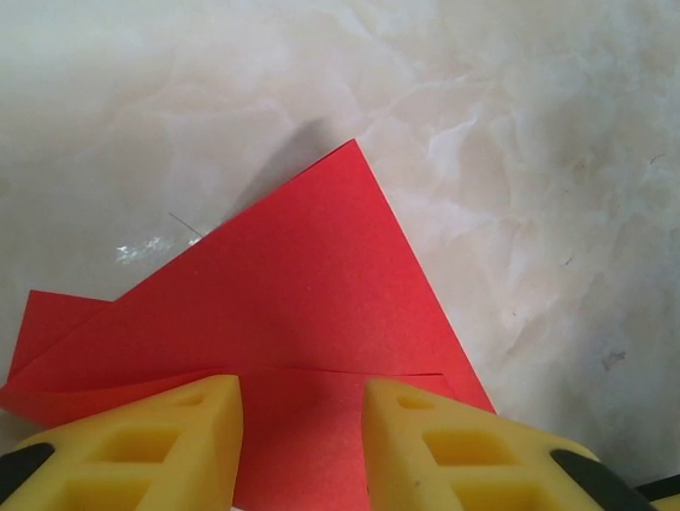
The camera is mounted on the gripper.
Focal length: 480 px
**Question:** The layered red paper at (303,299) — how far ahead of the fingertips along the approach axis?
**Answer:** 14 millimetres

